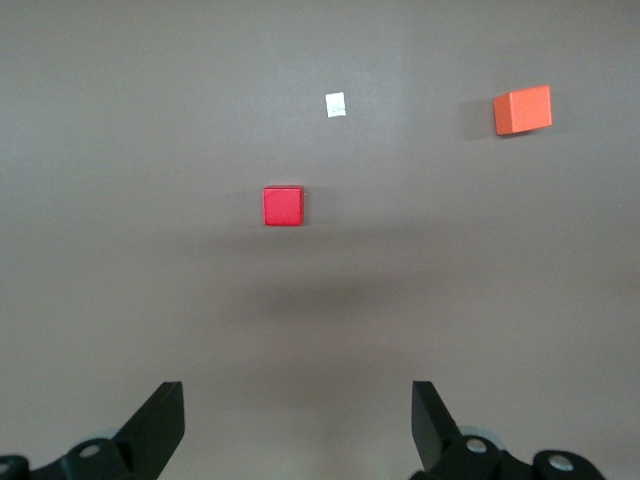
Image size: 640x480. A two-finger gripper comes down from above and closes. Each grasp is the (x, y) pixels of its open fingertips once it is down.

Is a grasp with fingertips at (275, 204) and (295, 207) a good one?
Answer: No

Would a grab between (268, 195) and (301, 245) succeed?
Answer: No

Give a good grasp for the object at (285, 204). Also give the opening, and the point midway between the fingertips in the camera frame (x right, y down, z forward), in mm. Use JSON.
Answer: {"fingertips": [[260, 205], [310, 205]], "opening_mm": 69, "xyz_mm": [-52, -53, 528]}

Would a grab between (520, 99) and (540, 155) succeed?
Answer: No

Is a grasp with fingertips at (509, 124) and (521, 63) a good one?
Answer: No

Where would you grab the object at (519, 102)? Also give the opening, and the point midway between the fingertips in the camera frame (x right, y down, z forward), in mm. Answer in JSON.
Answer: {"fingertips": [[519, 83], [523, 138]], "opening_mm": 69, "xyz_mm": [259, -174, 503]}

